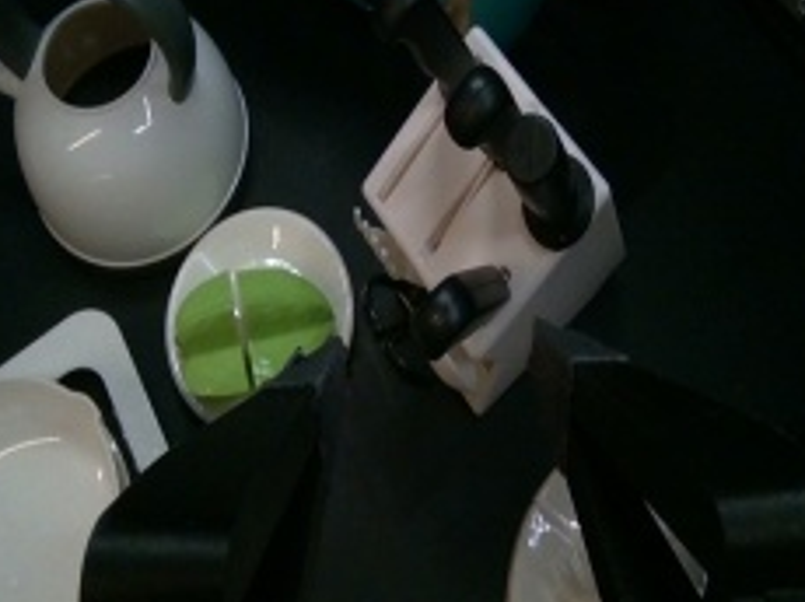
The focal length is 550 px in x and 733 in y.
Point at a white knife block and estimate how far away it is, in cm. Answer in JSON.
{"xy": [442, 208], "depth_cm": 19.6}
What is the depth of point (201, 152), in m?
0.29
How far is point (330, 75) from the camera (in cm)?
35.2
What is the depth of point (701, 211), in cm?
32.6
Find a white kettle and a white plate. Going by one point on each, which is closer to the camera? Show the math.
White kettle: pixel (127, 173), depth ≈ 26.9 cm
White plate: pixel (40, 470), depth ≈ 22.5 cm
Depths: 22.5 < 26.9
Closer to the camera: white plate
